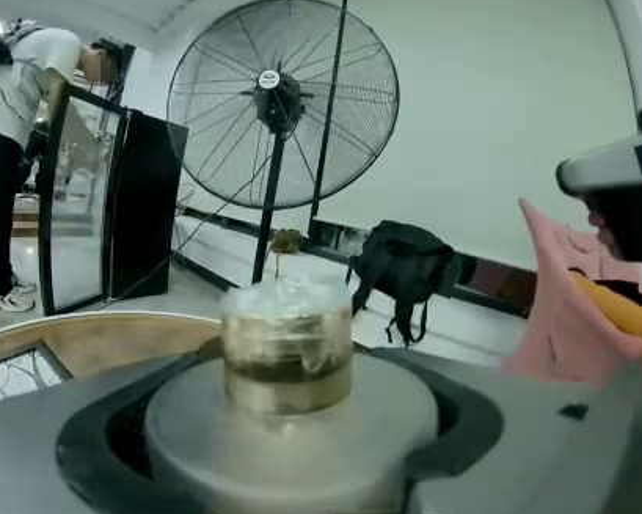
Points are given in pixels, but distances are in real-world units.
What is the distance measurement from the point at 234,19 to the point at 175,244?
1.920 m

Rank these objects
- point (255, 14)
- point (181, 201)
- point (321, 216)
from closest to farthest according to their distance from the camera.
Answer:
point (255, 14) < point (321, 216) < point (181, 201)

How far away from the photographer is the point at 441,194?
1.175 metres

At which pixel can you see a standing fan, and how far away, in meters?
(281, 128), 0.708 meters

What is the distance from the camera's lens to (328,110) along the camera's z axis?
2.232 feet

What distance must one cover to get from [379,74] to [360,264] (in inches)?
32.63

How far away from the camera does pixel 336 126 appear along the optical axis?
2.238ft

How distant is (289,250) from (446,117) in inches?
47.62

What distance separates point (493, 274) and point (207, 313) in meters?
1.651

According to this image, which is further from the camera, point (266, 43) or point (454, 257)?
point (454, 257)

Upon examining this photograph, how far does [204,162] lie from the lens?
2.258 ft

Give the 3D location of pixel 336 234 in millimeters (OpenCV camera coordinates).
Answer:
(107, -146, 1588)

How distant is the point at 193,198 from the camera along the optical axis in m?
2.157

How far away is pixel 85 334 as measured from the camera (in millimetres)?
271

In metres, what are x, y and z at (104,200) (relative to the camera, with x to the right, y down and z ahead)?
(-1.120, -0.273, 0.907)

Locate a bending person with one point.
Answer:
(13, 142)

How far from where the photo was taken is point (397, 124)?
1226 mm

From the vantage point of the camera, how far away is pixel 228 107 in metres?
0.667

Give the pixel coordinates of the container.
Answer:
(292, 415)

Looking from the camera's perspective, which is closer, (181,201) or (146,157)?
(146,157)
